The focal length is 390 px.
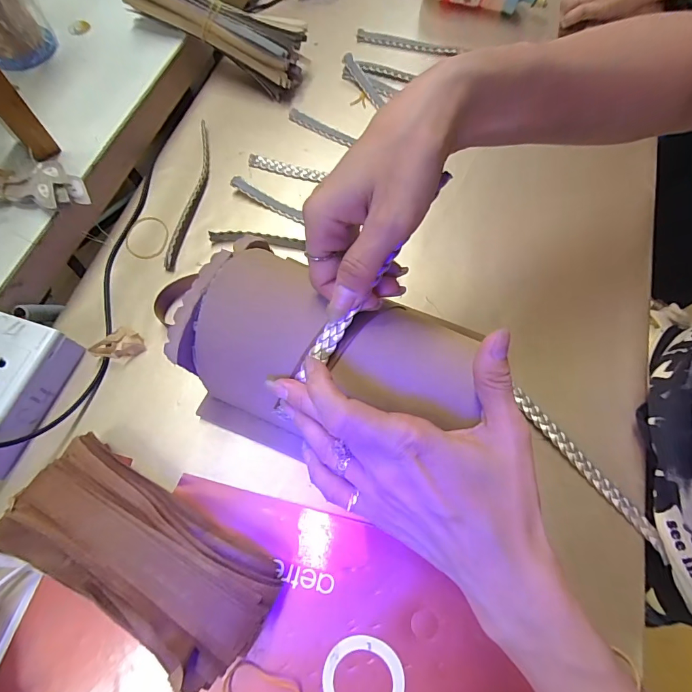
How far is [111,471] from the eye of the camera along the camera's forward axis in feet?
0.923

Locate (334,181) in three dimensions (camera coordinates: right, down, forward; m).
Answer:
(-0.006, -0.085, 0.203)

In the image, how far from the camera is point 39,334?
320 mm

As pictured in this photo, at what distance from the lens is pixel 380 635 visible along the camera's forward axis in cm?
27.5

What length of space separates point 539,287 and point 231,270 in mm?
296

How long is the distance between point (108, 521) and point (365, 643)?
0.643 ft

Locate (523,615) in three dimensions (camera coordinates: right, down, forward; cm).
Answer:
(8.2, 12.4, 17.9)

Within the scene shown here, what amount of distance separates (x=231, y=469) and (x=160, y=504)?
0.057 m

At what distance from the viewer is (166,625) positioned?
0.241m

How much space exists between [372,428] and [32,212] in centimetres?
38.6

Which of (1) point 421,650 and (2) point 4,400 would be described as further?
(2) point 4,400

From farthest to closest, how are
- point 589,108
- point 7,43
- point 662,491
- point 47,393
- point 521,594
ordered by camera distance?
point 7,43
point 47,393
point 662,491
point 589,108
point 521,594

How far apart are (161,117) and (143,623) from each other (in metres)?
0.484

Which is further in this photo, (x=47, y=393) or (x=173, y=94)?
(x=173, y=94)

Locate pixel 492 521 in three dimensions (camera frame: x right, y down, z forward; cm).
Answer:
(7.0, 8.3, 18.5)

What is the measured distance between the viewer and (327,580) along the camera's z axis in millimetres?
288

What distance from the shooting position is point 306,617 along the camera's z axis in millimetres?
280

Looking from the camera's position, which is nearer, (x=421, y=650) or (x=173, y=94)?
(x=421, y=650)

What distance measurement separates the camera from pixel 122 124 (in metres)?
0.413

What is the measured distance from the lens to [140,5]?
0.429 m

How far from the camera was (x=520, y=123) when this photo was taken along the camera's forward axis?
22.7cm

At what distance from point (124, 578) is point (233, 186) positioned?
13.79 inches

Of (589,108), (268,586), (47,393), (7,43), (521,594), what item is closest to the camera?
(521,594)
